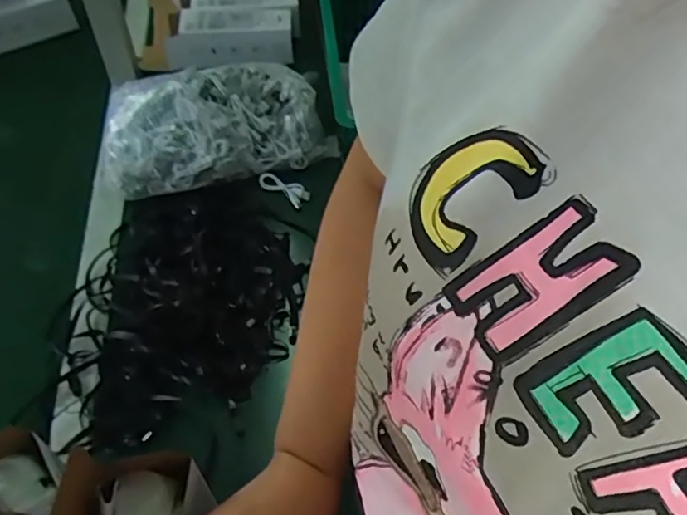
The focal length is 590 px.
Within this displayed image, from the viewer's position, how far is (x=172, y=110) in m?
0.78

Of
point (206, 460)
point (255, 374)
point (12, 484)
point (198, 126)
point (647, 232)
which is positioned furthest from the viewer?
point (198, 126)

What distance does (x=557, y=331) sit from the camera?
188 millimetres

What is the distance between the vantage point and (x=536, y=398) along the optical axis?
18.9 centimetres

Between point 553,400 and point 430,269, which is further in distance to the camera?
point 430,269

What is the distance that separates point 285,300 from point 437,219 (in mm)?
502

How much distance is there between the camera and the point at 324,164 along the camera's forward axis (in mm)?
815

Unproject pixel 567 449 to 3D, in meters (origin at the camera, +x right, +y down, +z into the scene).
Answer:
(0.069, 0.059, 0.181)

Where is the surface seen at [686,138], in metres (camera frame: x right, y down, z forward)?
(0.099, -0.034, 0.170)

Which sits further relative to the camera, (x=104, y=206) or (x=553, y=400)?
(x=104, y=206)

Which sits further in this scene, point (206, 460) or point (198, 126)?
point (198, 126)

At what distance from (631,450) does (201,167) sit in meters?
0.67

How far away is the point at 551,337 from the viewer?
189 mm

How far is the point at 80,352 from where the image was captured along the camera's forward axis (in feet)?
2.11

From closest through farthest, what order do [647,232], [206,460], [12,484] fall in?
[647,232] → [12,484] → [206,460]

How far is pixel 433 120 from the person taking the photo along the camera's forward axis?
22.1cm

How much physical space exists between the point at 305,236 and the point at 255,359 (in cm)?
18.1

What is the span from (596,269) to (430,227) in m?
0.06

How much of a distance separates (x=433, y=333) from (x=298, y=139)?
2.087 feet

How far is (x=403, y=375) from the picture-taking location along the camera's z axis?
224 mm

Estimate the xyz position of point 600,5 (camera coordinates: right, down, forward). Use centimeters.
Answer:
(7.6, -7.5, 17.4)

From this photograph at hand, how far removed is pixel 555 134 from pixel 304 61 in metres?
0.86

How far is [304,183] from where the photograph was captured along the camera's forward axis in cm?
79.4
